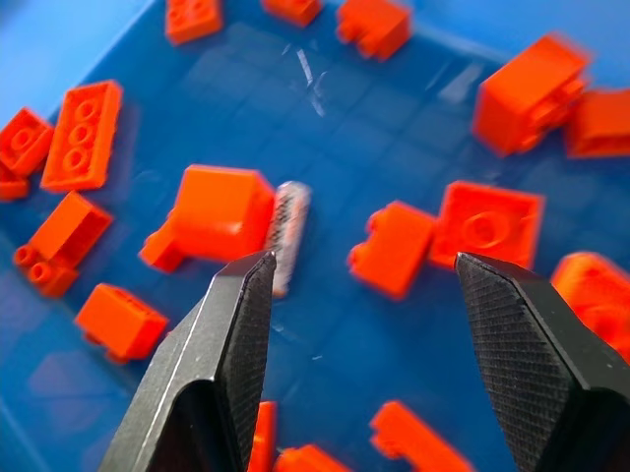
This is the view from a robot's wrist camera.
The range from the camera to the surface at (535,51) is 0.14 meters.
Between the surface at (378,434) and the surface at (216,55), the one that lies farther from the camera is the surface at (216,55).
The camera sees the surface at (398,99) at a depth of 0.17 meters.
Going straight from the surface at (462,77) to the surface at (535,51) covers 0.03 meters.
